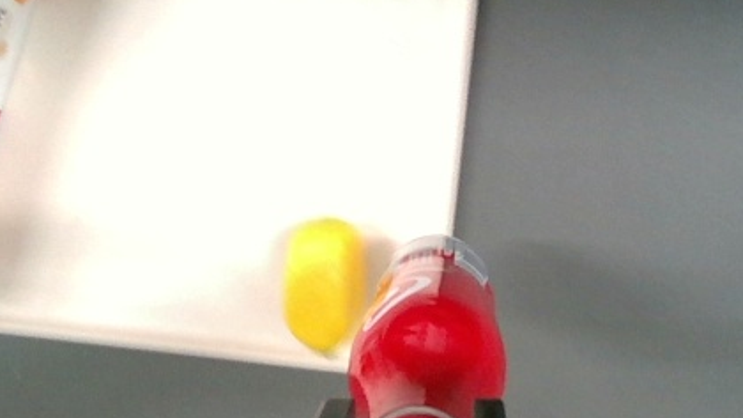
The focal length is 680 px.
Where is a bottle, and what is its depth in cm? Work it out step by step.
Location: (425, 353)
Edge pixels: (352, 398), (501, 398)
Apparent size = 501 - 352 = 149 px
Actual size ≈ 4.3 cm
Distance = focal length × actual size / apparent size = 680 × 4.3 / 149 = 19.6 cm
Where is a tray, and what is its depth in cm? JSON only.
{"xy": [190, 96], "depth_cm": 42.0}
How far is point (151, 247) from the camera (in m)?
0.43
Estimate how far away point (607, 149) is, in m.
0.42
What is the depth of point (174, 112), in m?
0.42
